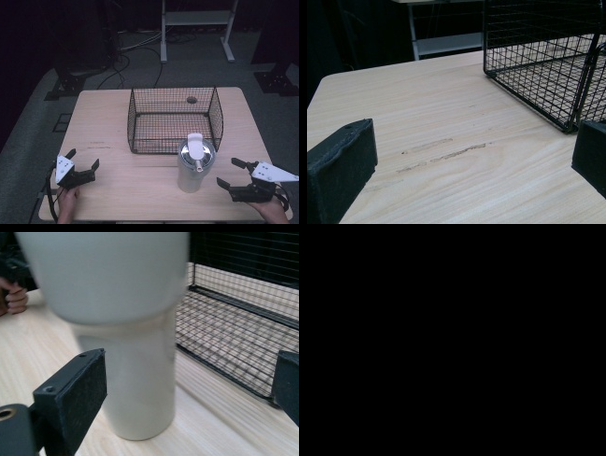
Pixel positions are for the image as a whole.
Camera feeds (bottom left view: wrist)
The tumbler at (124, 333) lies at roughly 13.4 cm from the camera.
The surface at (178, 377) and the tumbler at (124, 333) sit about 15.8 cm from each other.
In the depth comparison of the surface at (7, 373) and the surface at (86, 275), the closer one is the surface at (86, 275).
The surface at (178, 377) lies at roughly 27.3 cm from the camera.
